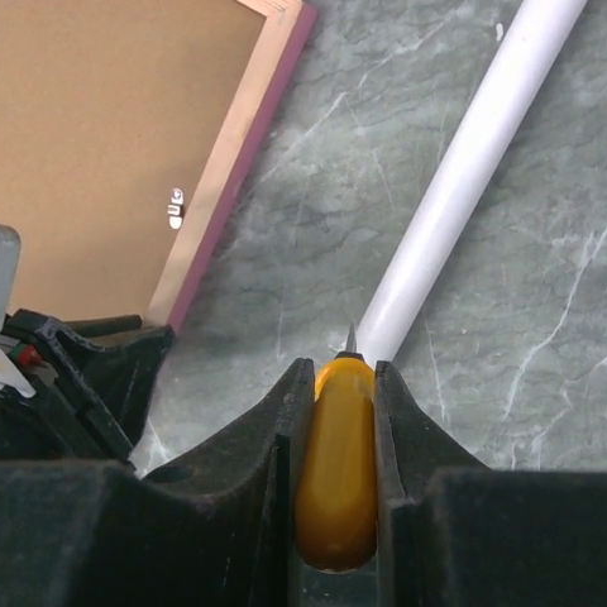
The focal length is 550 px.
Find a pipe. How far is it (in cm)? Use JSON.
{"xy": [526, 62], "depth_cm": 24.1}
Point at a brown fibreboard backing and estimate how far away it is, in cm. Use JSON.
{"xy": [24, 113], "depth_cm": 34.2}
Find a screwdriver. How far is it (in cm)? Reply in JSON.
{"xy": [337, 479], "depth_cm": 9.8}
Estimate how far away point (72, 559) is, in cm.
3.1
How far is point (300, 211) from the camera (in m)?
0.314
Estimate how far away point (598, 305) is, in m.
0.280
